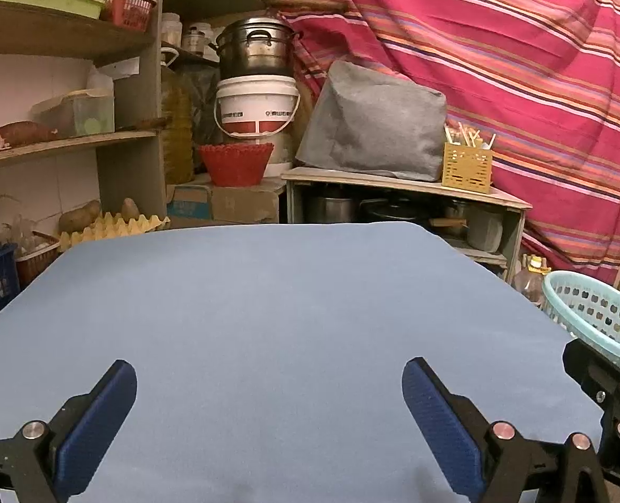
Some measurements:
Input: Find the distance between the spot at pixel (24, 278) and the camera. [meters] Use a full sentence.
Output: The estimated depth of the spot at pixel (24, 278) from the camera is 0.455m.
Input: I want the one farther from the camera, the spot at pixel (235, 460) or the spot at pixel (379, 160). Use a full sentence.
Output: Comparing the spot at pixel (379, 160) and the spot at pixel (235, 460), the more distant object is the spot at pixel (379, 160).
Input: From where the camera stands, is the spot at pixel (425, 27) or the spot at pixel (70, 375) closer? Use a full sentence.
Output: Of the spot at pixel (425, 27) and the spot at pixel (70, 375), the lower depth value goes to the spot at pixel (70, 375).
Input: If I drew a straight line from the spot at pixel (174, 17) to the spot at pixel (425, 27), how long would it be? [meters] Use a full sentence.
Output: The straight-line distance between the spot at pixel (174, 17) and the spot at pixel (425, 27) is 0.968m.
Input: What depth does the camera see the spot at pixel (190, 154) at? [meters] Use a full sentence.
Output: From where the picture was taken, the spot at pixel (190, 154) is about 1.046m away.
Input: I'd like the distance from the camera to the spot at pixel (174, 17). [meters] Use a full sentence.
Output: The spot at pixel (174, 17) appears at a camera distance of 0.951m.
